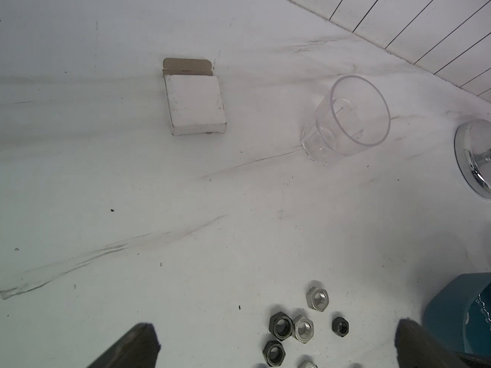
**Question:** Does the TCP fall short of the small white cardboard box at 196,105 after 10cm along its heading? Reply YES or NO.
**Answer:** YES.

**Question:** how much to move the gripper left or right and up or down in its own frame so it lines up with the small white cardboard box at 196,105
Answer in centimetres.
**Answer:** left by 7.8; up by 3.6

